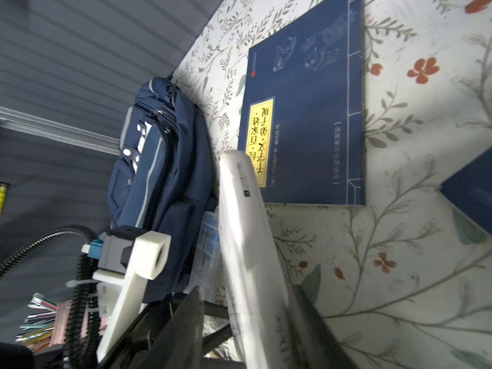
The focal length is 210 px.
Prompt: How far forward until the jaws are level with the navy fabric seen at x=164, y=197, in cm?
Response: about 18.0 centimetres

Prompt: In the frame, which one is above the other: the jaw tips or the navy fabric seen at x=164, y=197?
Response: the navy fabric seen at x=164, y=197

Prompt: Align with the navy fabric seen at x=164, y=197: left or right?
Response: left

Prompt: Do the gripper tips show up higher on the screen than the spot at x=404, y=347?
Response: yes

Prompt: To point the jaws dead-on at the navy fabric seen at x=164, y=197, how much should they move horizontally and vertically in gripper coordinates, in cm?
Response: left 10.9 centimetres, down 6.0 centimetres

